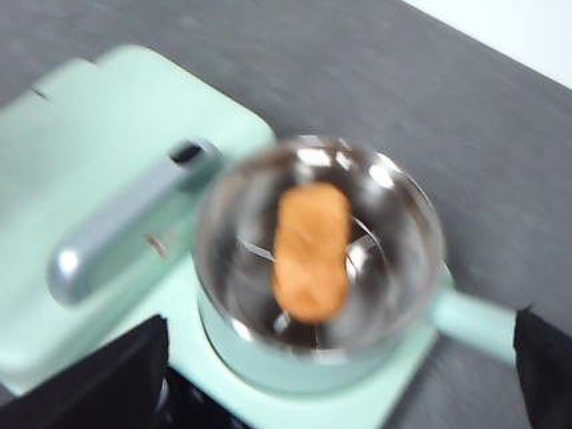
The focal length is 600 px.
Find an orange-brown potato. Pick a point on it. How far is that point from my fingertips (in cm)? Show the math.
Where the fingertips would meet: pixel (346, 332), depth: about 12.3 cm
Orange-brown potato: pixel (314, 213), depth: about 37.9 cm
Forward = object depth - fingertip depth = 37.9 - 12.3 = 25.6 cm
Right of the fingertips: about -1.8 cm
Down from the fingertips: about -1.3 cm
Total distance = sqrt(forward^2 + right^2 + down^2) = sqrt(25.6^2 + (-1.8)^2 + (-1.3)^2) = 25.7 cm
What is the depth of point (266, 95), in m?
0.621
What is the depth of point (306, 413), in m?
0.394
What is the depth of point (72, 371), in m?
0.096
